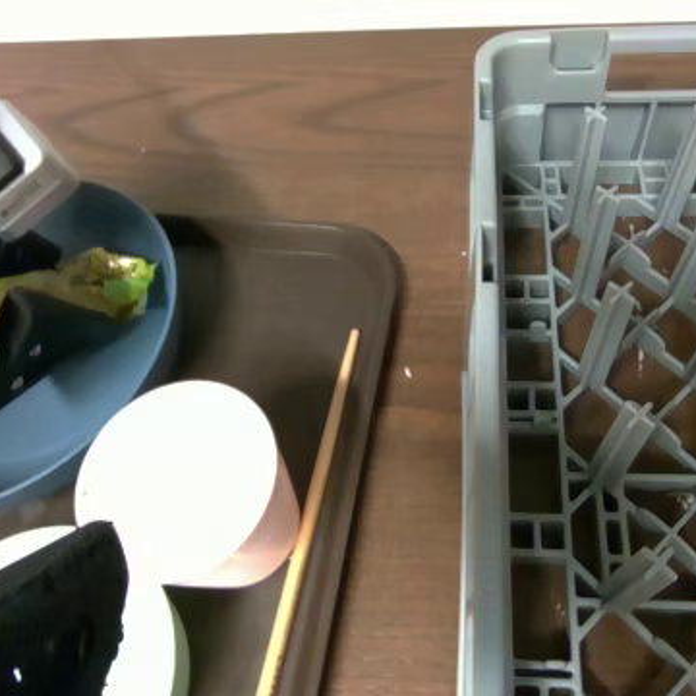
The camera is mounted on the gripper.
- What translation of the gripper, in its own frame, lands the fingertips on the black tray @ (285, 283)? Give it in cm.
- 8.3 centimeters to the left / 5.2 centimeters down / 28.7 centimeters forward
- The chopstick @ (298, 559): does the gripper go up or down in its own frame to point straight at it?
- down
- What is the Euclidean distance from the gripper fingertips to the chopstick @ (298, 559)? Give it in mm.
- approximately 215 millimeters
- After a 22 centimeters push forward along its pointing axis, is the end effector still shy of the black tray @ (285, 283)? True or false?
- true
